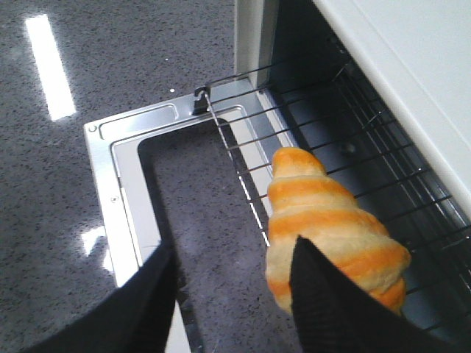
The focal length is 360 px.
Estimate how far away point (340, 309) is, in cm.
7.5
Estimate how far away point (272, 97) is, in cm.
33.8
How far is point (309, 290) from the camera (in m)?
0.093
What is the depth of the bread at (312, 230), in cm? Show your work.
Actual size ≈ 6.8 cm
Endpoints: (268, 229), (387, 232)
Apparent size = sqrt((387 - 268)^2 + (232 - 229)^2) = 119 px
Distance = focal length * actual size / apparent size = 360 * 6.8 / 119 = 20.6 cm
